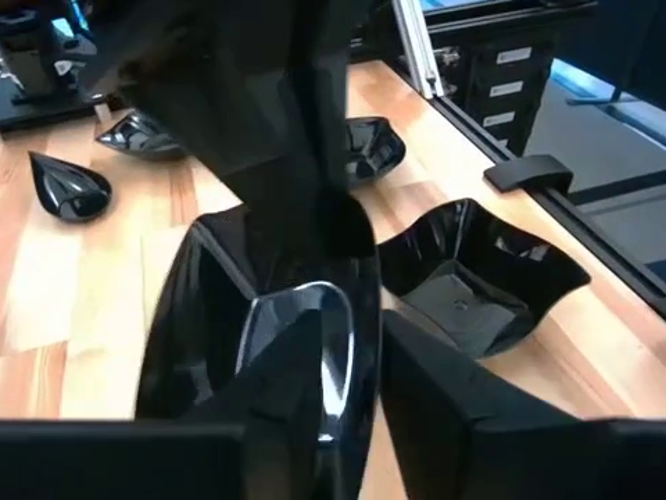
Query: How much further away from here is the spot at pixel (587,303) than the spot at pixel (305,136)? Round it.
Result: Something like 14cm.
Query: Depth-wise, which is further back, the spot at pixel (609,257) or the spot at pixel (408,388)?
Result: The more distant is the spot at pixel (609,257).
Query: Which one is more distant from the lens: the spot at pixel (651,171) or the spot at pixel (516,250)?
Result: That's the spot at pixel (651,171).
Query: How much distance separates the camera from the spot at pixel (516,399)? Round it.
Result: Somewhere near 6cm.
